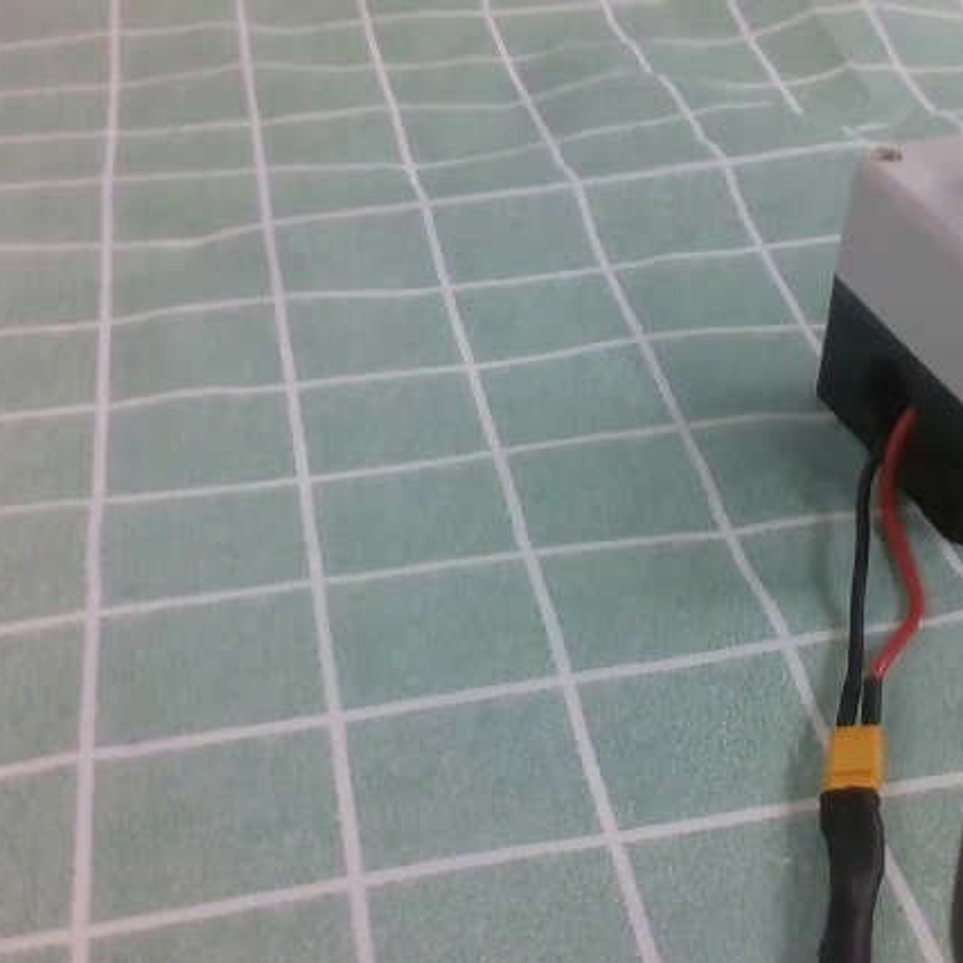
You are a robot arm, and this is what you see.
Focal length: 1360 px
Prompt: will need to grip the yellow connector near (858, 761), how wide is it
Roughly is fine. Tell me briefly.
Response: Edge to edge, the yellow connector near (858, 761) spans 1 centimeter.

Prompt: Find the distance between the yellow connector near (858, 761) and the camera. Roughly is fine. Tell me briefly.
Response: Relative to the camera, the yellow connector near (858, 761) sits at a depth of 26 centimeters.

